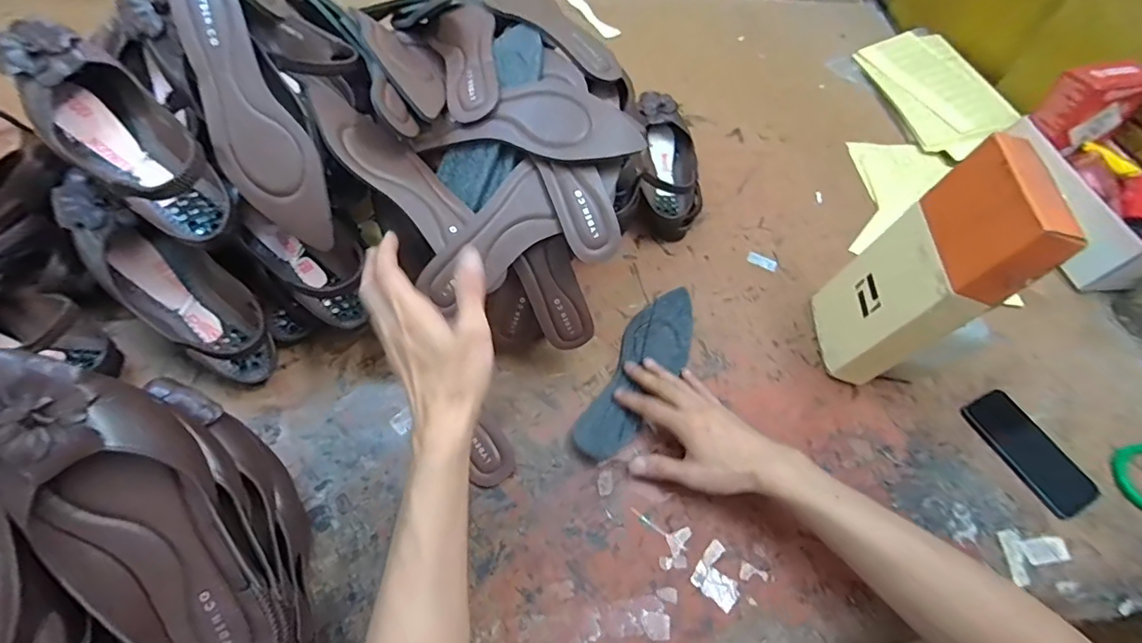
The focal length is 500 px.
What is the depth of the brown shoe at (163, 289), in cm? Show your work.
Edges: (51, 193), (277, 365)
Physical span across the view ≈ 28.7 cm
Apparent span = √((277 - 51)² + (365 - 193)²) = 284 px
Depth = focal length × physical span / apparent span = 500 × 28.7 / 284 = 50.5 cm
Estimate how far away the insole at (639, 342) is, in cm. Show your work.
Edges: (686, 288), (594, 461)
Physical span across the view ≈ 23.2 cm
Apparent span = √((686 - 594)² + (461 - 288)²) = 196 px
Depth = focal length × physical span / apparent span = 500 × 23.2 / 196 = 59.2 cm
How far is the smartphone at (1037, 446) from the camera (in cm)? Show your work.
Edges: (977, 398), (1083, 508)
Physical span across the view ≈ 18.2 cm
Apparent span = √((1083 - 977)² + (508 - 398)²) = 153 px
Depth = focal length × physical span / apparent span = 500 × 18.2 / 153 = 59.5 cm
